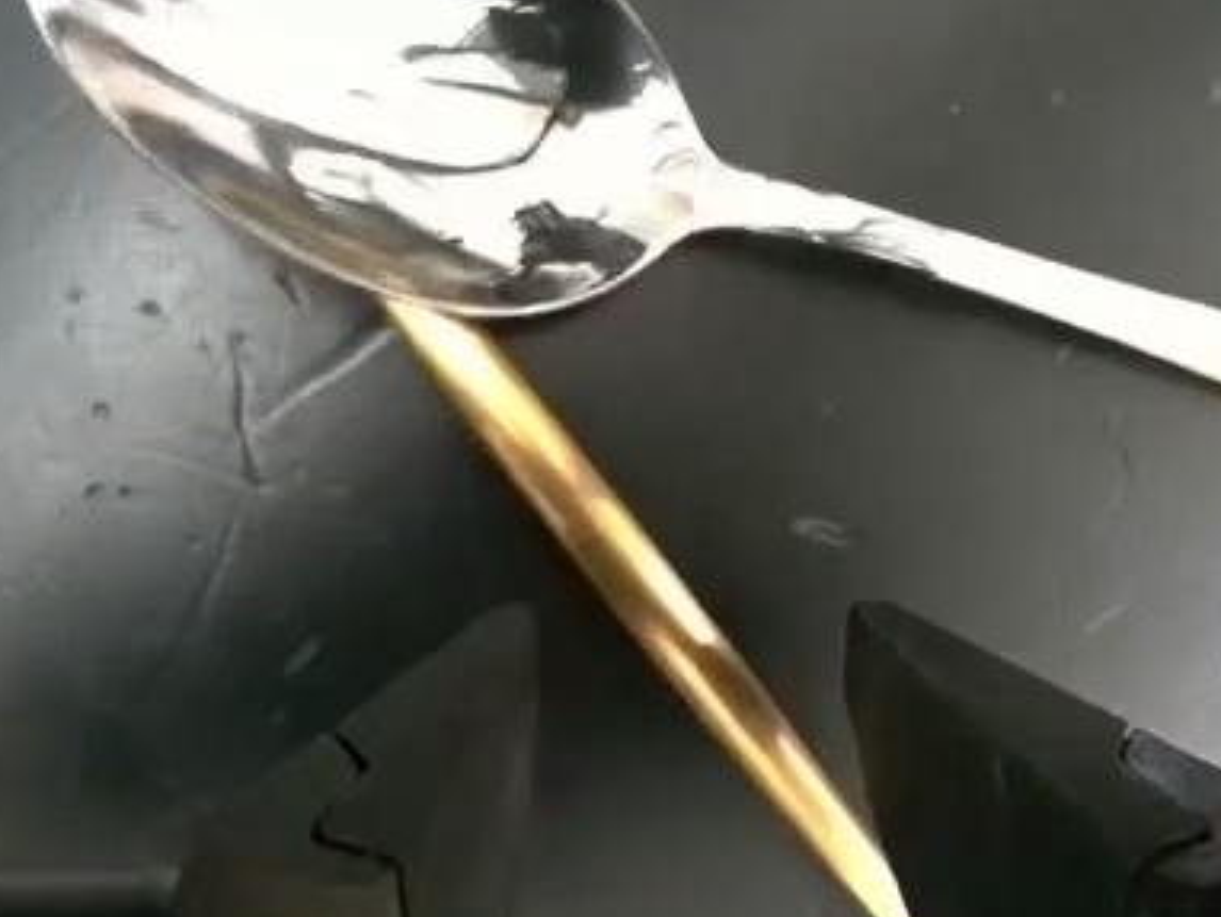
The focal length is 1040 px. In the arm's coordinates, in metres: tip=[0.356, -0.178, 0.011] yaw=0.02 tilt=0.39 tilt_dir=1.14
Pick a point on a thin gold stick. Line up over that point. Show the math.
Thin gold stick: at (624, 576)
Going straight down, the gripper lands at: (697, 650)
Error right in the image ≈ -0.008 m
Error up in the image ≈ 0.008 m
Image right, in the arm's axes = (cos(yaw), sin(yaw)) = (cos(0.02), sin(0.02)) = (1.000, 0.020)
Image up, in the arm's axes = (-sin(yaw), cos(yaw)) = (-0.020, 1.000)
Move = error right × image right + error up × image up = -0.008 × (1.000, 0.020) + 0.008 × (-0.020, 1.000) = (-0.008, 0.008) m
Goal = tip + move = (0.356, -0.178) + (-0.008, 0.008) = (0.348, -0.170) m
Distance to move = √((-0.008)² + 0.008²) = 0.011 m
Lined up already (within 0.02 m)? 0.011 < 0.02, so yes
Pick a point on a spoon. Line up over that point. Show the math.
Spoon: at (369, 78)
Going straight down, the gripper lands at: (697, 650)
Error right in the image ≈ -0.034 m
Error up in the image ≈ 0.059 m
Image right, in the arm's axes = (cos(yaw), sin(yaw)) = (cos(0.02), sin(0.02)) = (1.000, 0.020)
Image up, in the arm's axes = (-sin(yaw), cos(yaw)) = (-0.020, 1.000)
Move = error right × image right + error up × image up = -0.034 × (1.000, 0.020) + 0.059 × (-0.020, 1.000) = (-0.035, 0.058) m
Goal = tip + move = (0.356, -0.178) + (-0.035, 0.058) = (0.321, -0.120) m
Distance to move = √((-0.035)² + 0.058²) = 0.068 m
Lined up already (within 0.02 m)? 0.068 ≥ 0.02, so no
